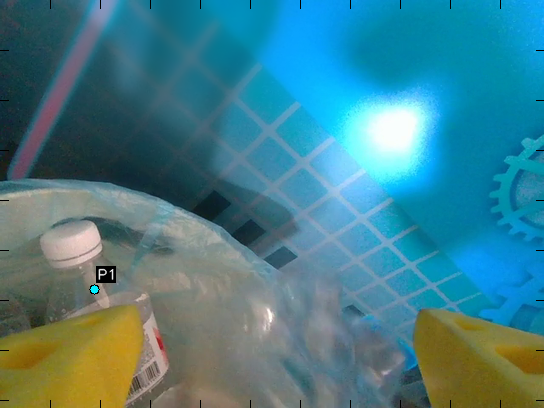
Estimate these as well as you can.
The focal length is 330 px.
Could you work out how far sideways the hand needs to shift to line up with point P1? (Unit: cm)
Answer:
left 10.6 centimeters
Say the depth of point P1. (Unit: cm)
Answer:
19.1 centimeters
